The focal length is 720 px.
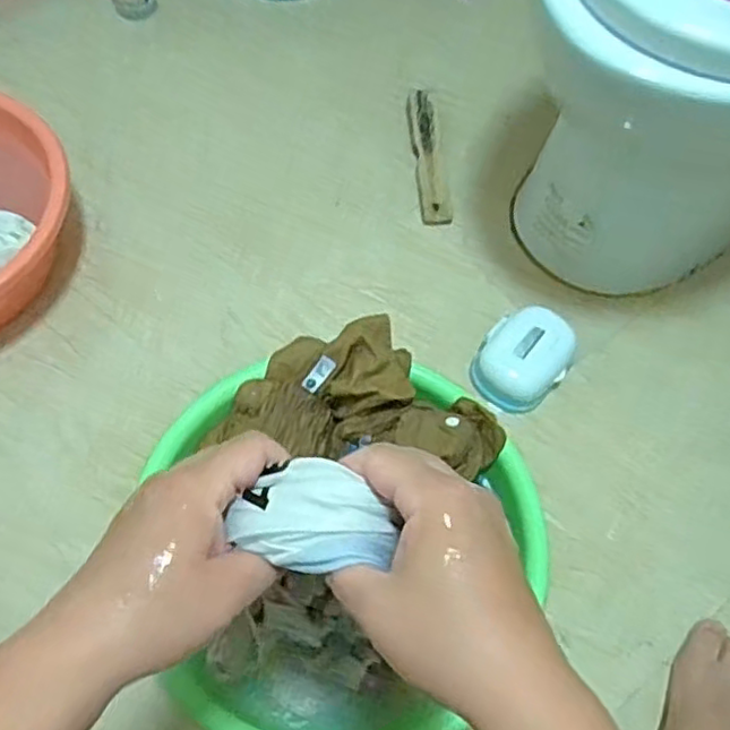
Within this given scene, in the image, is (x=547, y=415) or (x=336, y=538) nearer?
(x=336, y=538)

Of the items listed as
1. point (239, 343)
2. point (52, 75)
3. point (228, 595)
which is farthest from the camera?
point (52, 75)

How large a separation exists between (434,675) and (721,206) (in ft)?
2.392

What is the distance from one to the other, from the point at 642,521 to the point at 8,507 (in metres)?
0.676

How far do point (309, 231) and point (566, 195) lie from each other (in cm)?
32.9

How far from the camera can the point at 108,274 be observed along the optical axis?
2.920ft

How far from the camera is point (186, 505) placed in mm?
314

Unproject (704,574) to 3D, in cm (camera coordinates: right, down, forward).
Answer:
(36.1, 22.3, 76.7)

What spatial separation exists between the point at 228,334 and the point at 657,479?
52.1 cm

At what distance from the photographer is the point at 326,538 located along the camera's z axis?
32.0cm

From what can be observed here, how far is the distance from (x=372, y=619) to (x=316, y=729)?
0.368 metres

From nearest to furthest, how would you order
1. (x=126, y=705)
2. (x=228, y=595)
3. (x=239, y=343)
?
(x=228, y=595)
(x=126, y=705)
(x=239, y=343)

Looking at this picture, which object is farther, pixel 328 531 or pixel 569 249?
pixel 569 249

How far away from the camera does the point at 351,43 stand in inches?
44.02

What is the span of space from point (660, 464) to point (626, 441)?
0.043 m

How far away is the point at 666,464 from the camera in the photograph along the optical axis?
2.632ft

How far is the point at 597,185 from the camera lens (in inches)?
32.46

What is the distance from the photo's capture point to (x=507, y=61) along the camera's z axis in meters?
1.061

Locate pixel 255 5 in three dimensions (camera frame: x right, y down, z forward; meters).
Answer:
(-0.172, -0.563, 1.123)

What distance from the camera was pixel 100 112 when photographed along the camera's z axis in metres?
1.009

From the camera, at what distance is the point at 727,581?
76.7 cm

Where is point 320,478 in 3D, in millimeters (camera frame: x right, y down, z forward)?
(-20, 52, 332)

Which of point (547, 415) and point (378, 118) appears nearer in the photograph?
point (547, 415)
